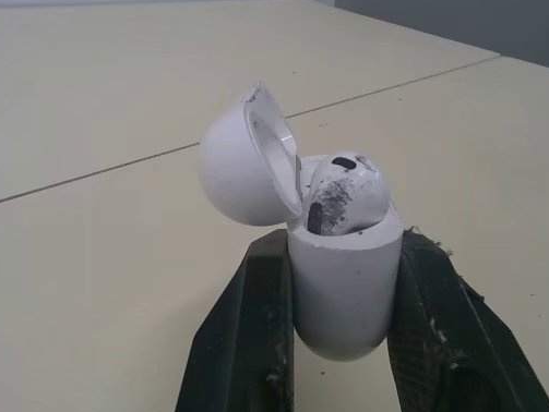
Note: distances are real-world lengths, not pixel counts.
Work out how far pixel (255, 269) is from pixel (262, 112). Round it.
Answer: 0.03 m.
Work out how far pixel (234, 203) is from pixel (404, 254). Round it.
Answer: 0.03 m.
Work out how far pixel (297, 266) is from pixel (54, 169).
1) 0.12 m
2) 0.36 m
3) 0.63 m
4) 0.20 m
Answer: 4
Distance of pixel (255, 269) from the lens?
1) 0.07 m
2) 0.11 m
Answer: 1
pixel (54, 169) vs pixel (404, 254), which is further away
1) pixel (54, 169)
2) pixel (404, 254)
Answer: 1
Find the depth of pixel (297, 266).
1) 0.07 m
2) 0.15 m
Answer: 1
